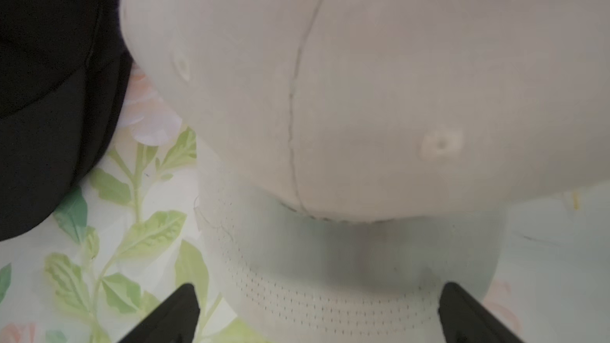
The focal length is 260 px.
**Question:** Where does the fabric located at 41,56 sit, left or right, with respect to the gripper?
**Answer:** Left

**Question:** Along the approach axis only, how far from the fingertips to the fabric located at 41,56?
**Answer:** Roughly 4.2 in

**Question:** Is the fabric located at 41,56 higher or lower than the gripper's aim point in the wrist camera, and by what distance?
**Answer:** 2.4 in up

